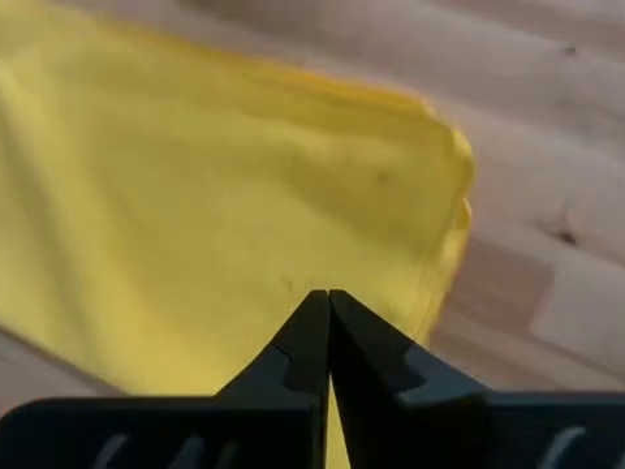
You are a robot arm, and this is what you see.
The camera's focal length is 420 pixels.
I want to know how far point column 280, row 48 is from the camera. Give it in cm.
Seen from the camera, point column 280, row 48 lies at a depth of 23.1 cm.
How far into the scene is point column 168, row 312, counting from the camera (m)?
Point column 168, row 312 has a depth from the camera of 0.231 m.
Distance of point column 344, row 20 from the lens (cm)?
The distance from the camera to point column 344, row 20 is 22.7 cm.
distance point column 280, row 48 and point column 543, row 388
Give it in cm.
Measured point to point, point column 280, row 48 and point column 543, row 388 are 21.7 cm apart.
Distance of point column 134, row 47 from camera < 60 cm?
yes
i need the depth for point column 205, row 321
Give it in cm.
Seen from the camera, point column 205, row 321 lies at a depth of 22.8 cm.
